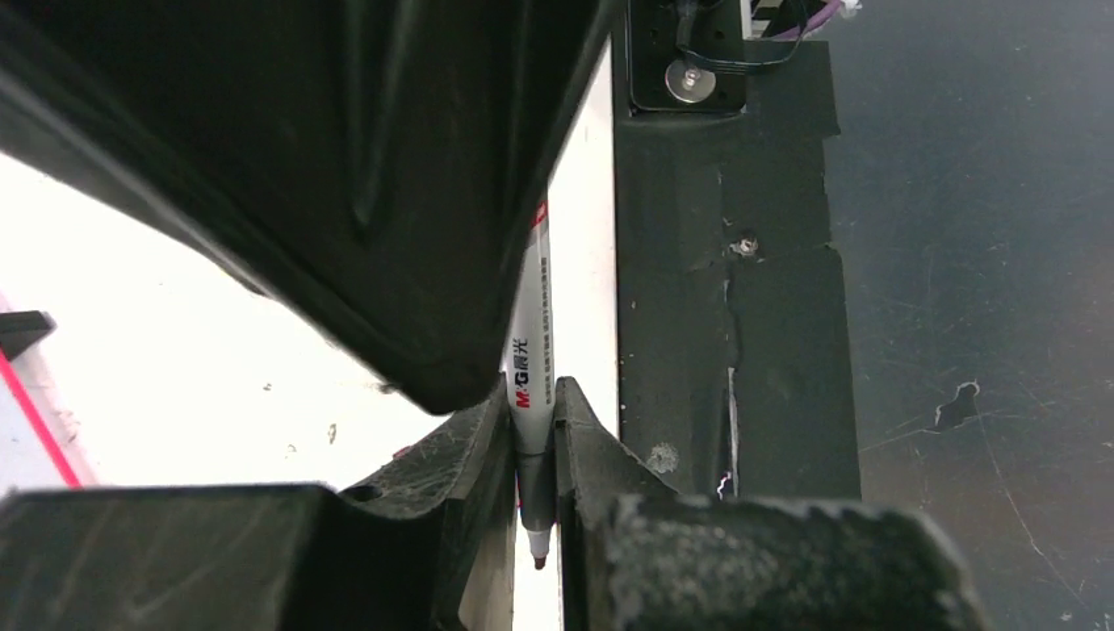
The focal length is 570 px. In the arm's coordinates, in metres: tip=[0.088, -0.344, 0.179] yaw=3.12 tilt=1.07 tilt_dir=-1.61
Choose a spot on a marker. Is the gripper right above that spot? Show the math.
Marker: at (531, 384)
Where the gripper would land: (534, 387)
Error right in the picture ≈ 0.000 m
Error up in the picture ≈ -0.002 m
Picture right, in the arm's axes = (cos(yaw), sin(yaw)) = (cos(3.12), sin(3.12)) = (-1.000, 0.022)
Picture up, in the arm's axes = (-sin(yaw), cos(yaw)) = (-0.022, -1.000)
Move = error right × picture right + error up × picture up = 0.000 × (-1.000, 0.022) + (-0.002) × (-0.022, -1.000) = (0.000, 0.002) m
Goal = tip + move = (0.088, -0.344) + (0.000, 0.002) = (0.088, -0.342) m
Length of the move = √(0.000² + 0.002²) = 0.002 m
Lined up (within 0.02 m)? 0.002 < 0.02, so yes
